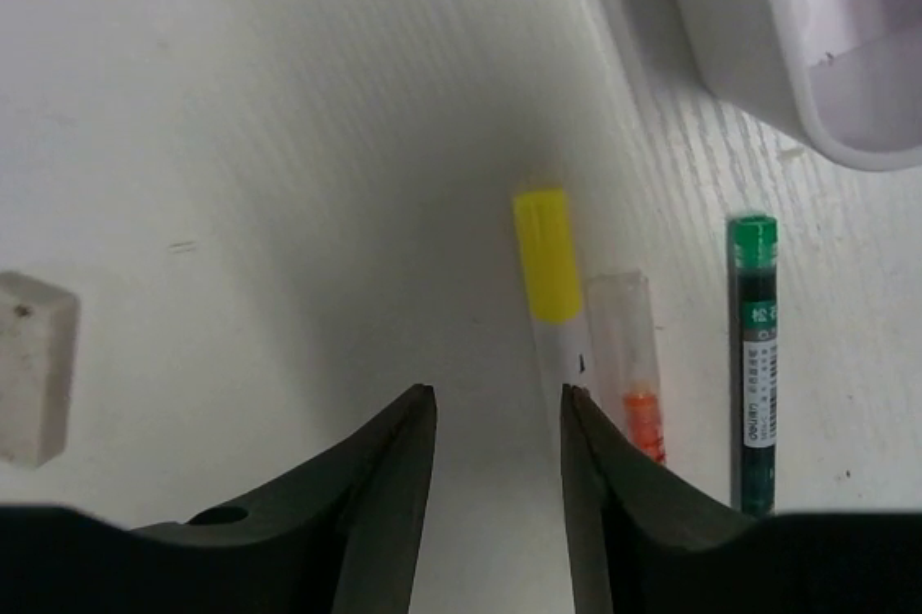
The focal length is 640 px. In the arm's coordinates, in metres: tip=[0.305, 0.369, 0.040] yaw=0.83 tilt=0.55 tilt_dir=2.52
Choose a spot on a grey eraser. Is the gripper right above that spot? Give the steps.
Grey eraser: at (38, 311)
Going straight down, the gripper lands at: (506, 362)
Error right in the picture: about -0.121 m
Error up in the picture: about 0.014 m
Picture right, in the arm's axes = (cos(yaw), sin(yaw)) = (cos(0.83), sin(0.83)) = (0.675, 0.738)
Picture up, in the arm's axes = (-sin(yaw), cos(yaw)) = (-0.738, 0.675)
Move = error right * picture right + error up * picture up = -0.121 * (0.675, 0.738) + 0.014 * (-0.738, 0.675) = (-0.092, -0.080) m
Target = tip + move = (0.305, 0.369) + (-0.092, -0.080) = (0.213, 0.289) m
Length of the move = sqrt((-0.092)^2 + (-0.080)^2) = 0.122 m
Lined up (within 0.02 m)? 0.122 >= 0.02, so no
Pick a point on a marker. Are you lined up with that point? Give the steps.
Marker: at (558, 319)
Going straight down, the gripper lands at: (506, 362)
Error right in the picture: about 0.013 m
Error up in the picture: about 0.014 m
Picture right, in the arm's axes = (cos(yaw), sin(yaw)) = (cos(0.83), sin(0.83)) = (0.675, 0.738)
Picture up, in the arm's axes = (-sin(yaw), cos(yaw)) = (-0.738, 0.675)
Move = error right * picture right + error up * picture up = 0.013 * (0.675, 0.738) + 0.014 * (-0.738, 0.675) = (-0.002, 0.019) m
Target = tip + move = (0.305, 0.369) + (-0.002, 0.019) = (0.303, 0.388) m
Length of the move = sqrt((-0.002)^2 + 0.019^2) = 0.019 m
Lined up (within 0.02 m)? 0.019 < 0.02, so yes
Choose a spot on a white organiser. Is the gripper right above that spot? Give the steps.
White organiser: at (913, 69)
Going straight down, the gripper lands at: (506, 362)
Error right in the picture: about 0.069 m
Error up in the picture: about 0.071 m
Picture right, in the arm's axes = (cos(yaw), sin(yaw)) = (cos(0.83), sin(0.83)) = (0.675, 0.738)
Picture up, in the arm's axes = (-sin(yaw), cos(yaw)) = (-0.738, 0.675)
Move = error right * picture right + error up * picture up = 0.069 * (0.675, 0.738) + 0.071 * (-0.738, 0.675) = (-0.006, 0.099) m
Target = tip + move = (0.305, 0.369) + (-0.006, 0.099) = (0.299, 0.468) m
Length of the move = sqrt((-0.006)^2 + 0.099^2) = 0.099 m
Lined up (within 0.02 m)? 0.099 >= 0.02, so no
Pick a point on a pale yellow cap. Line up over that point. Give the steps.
Pale yellow cap: at (543, 216)
Going straight down, the gripper lands at: (506, 362)
Error right in the picture: about 0.010 m
Error up in the picture: about 0.040 m
Picture right, in the arm's axes = (cos(yaw), sin(yaw)) = (cos(0.83), sin(0.83)) = (0.675, 0.738)
Picture up, in the arm's axes = (-sin(yaw), cos(yaw)) = (-0.738, 0.675)
Move = error right * picture right + error up * picture up = 0.010 * (0.675, 0.738) + 0.040 * (-0.738, 0.675) = (-0.023, 0.034) m
Target = tip + move = (0.305, 0.369) + (-0.023, 0.034) = (0.282, 0.403) m
Length of the move = sqrt((-0.023)^2 + 0.034^2) = 0.041 m
Already lined up (within 0.02 m)? 0.041 >= 0.02, so no
